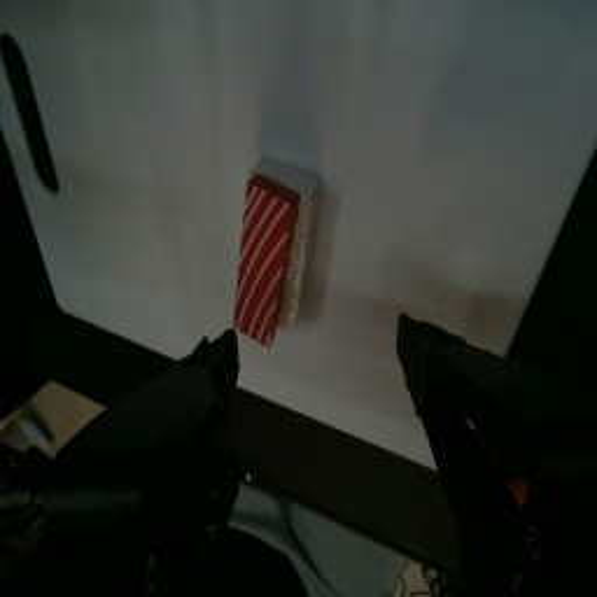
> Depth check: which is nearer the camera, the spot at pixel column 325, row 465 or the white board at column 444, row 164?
the white board at column 444, row 164
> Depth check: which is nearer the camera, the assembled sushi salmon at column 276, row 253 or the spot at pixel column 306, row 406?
the assembled sushi salmon at column 276, row 253
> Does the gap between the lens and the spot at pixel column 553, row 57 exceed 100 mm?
yes
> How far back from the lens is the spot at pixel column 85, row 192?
26.3 cm
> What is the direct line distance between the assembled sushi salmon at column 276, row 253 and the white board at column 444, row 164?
9.0 cm
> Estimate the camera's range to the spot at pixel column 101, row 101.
22.6 cm
